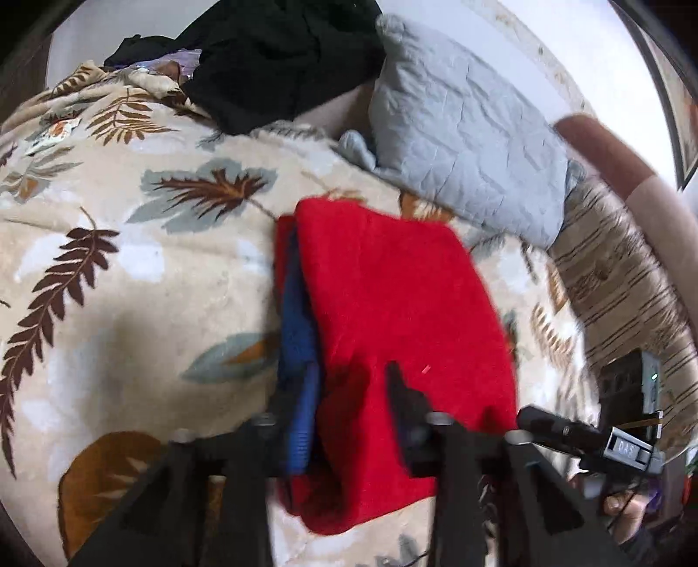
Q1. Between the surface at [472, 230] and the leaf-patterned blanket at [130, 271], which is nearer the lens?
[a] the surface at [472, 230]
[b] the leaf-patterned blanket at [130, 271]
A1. [b] the leaf-patterned blanket at [130, 271]

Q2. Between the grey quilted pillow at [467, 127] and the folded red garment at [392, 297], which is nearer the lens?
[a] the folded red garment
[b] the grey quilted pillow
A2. [a] the folded red garment

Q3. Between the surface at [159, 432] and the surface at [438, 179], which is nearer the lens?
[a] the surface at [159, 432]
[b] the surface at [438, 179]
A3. [a] the surface at [159, 432]

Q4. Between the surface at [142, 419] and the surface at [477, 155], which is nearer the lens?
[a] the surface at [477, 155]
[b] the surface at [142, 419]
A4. [b] the surface at [142, 419]

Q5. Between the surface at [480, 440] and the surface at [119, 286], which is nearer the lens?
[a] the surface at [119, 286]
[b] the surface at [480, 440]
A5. [b] the surface at [480, 440]

